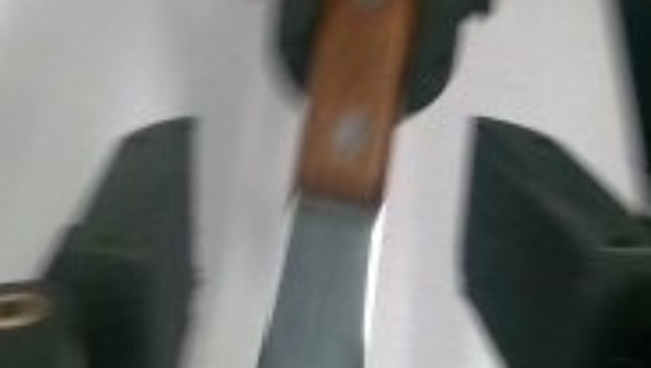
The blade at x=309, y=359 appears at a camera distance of 9.3 centimeters.
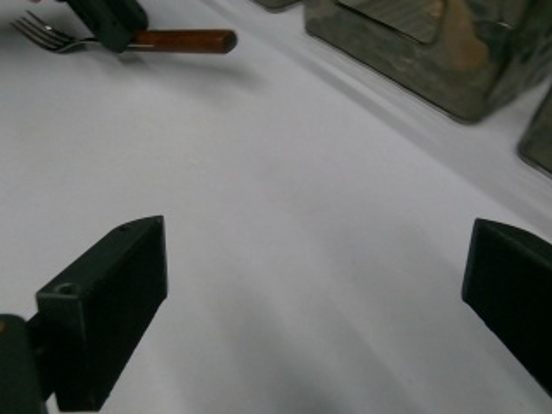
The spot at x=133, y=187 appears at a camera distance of 19.4 centimeters.
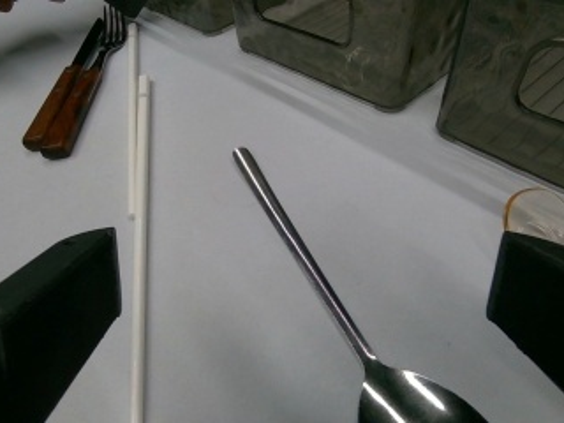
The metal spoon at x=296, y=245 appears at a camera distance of 17.2 centimeters.
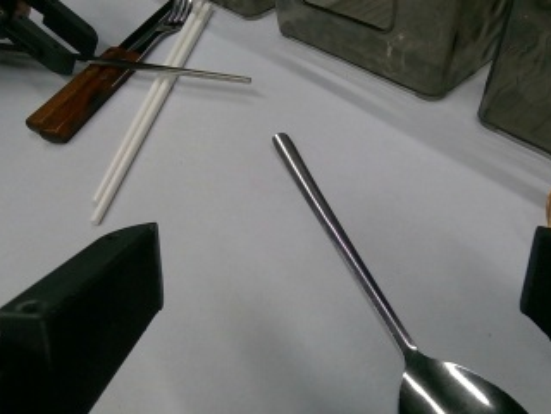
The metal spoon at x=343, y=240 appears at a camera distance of 16.1 centimeters.
